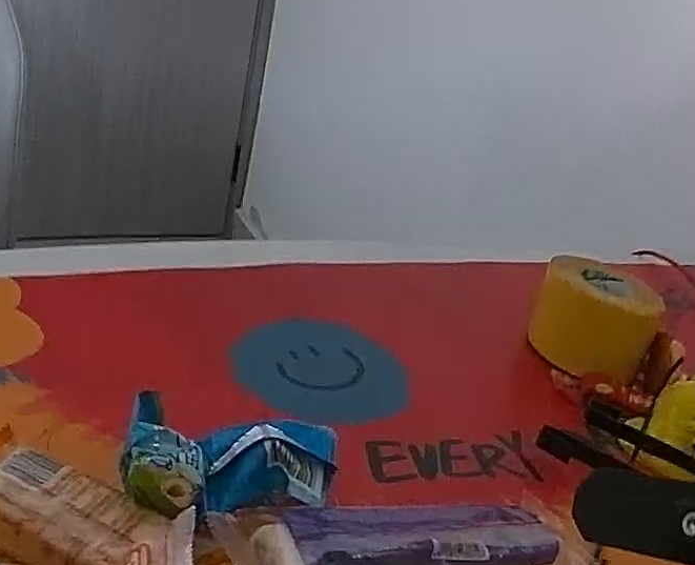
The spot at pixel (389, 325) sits 46.5 cm from the camera.
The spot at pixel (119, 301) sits 42.0 cm from the camera.
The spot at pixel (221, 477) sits 29.0 cm from the camera.
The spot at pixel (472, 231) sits 125.5 cm from the camera.
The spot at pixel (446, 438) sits 38.1 cm from the camera.
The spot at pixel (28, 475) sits 25.5 cm from the camera.
